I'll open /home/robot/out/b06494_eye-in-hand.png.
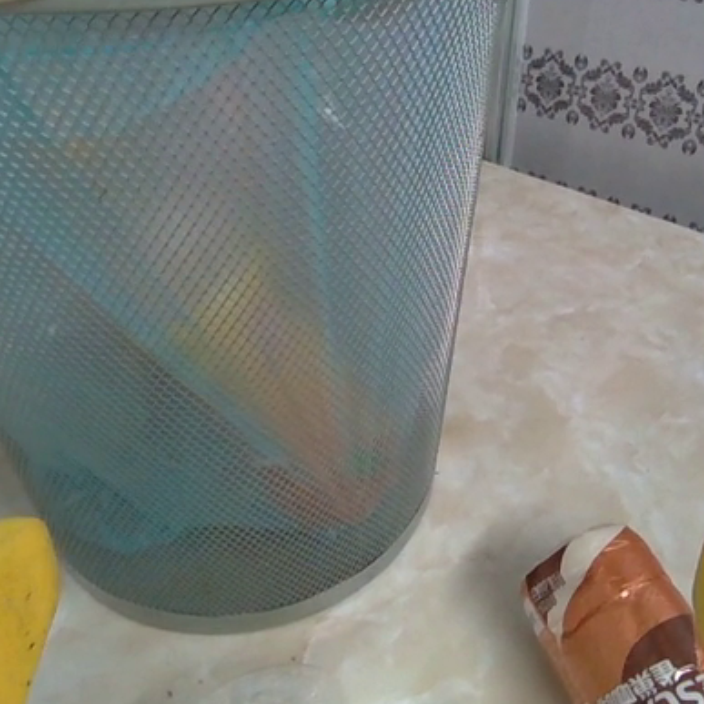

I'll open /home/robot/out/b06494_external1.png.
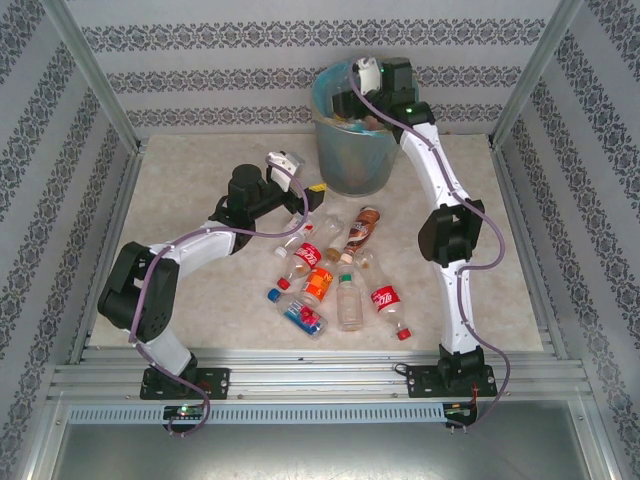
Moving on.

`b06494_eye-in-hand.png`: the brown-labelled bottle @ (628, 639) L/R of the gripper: right
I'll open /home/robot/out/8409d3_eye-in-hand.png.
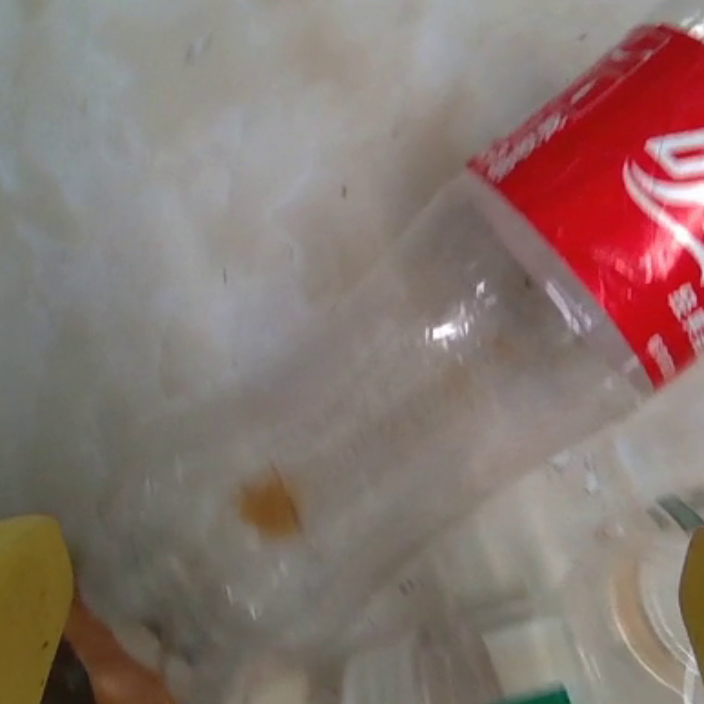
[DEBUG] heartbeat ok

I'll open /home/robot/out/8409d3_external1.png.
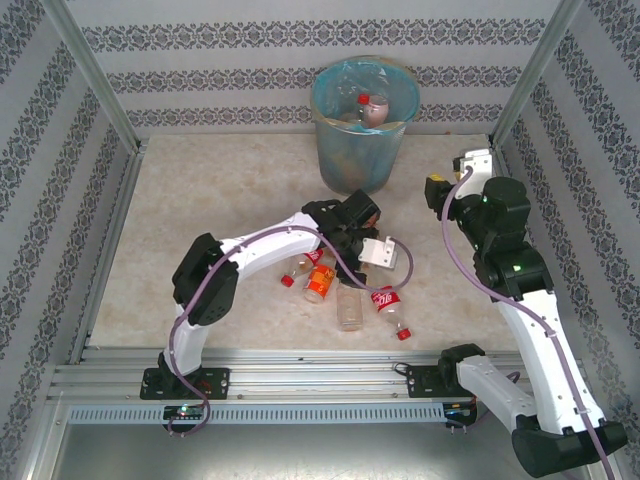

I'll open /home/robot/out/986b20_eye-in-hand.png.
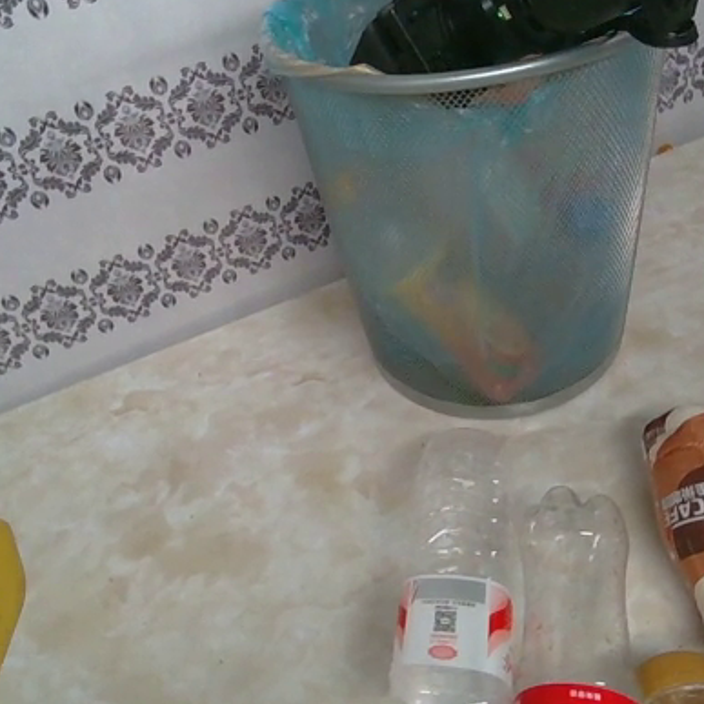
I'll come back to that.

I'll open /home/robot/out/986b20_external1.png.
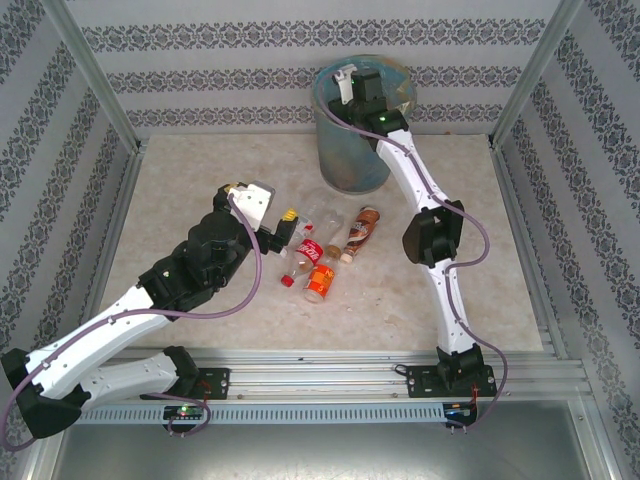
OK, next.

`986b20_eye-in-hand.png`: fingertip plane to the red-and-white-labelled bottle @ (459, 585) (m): 0.21
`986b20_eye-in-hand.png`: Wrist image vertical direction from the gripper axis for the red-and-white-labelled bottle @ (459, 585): down
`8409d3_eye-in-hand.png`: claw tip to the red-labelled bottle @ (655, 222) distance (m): 0.07
